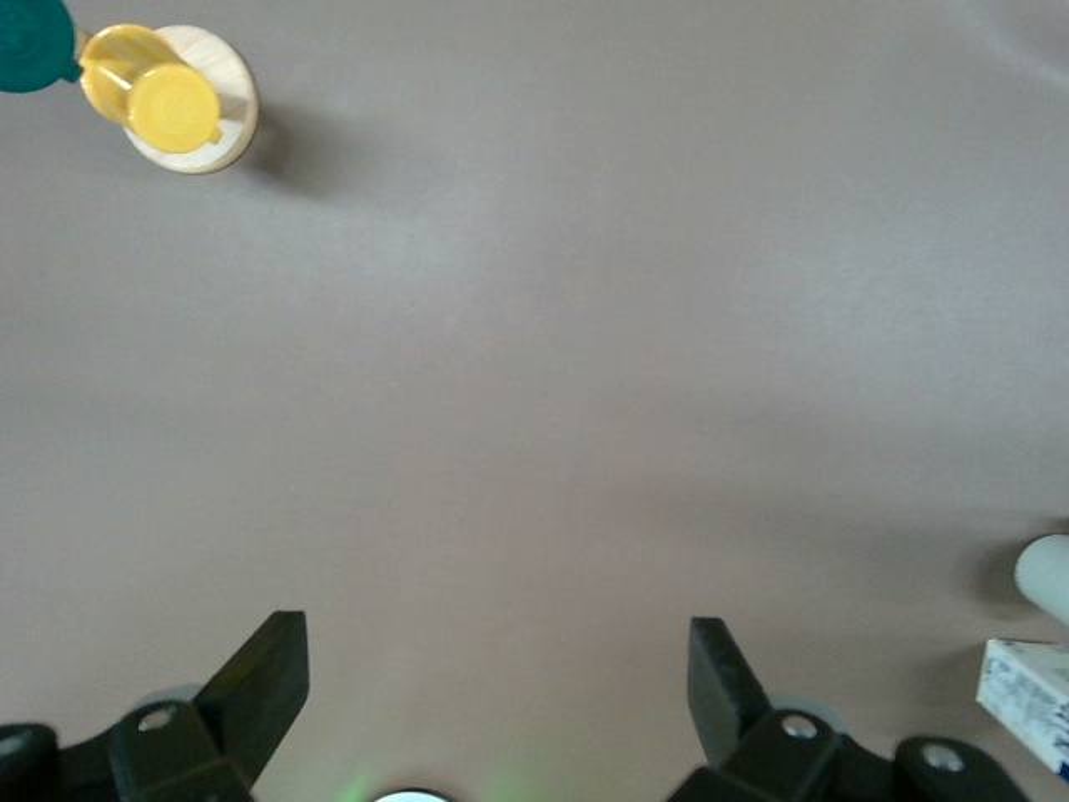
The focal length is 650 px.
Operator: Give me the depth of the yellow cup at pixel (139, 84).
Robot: 18.4 inches from the camera.
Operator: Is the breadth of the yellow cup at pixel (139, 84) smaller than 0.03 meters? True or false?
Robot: false
